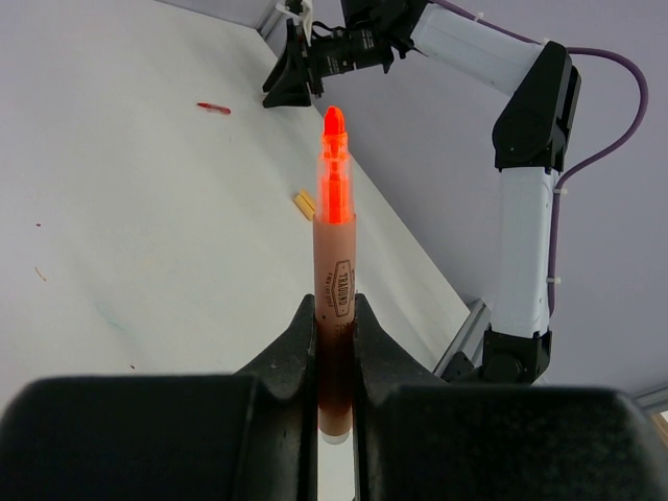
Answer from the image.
nearer of the surface at [136, 367] and the surface at [544, 245] - The surface at [136, 367].
the surface at [624, 332] camera distance - 0.698 m.
camera-to-surface at [140, 389] distance - 0.034 m.
further back: the surface at [344, 454] or the surface at [407, 103] - The surface at [407, 103].
range to the surface at [270, 162] - 0.591 m.
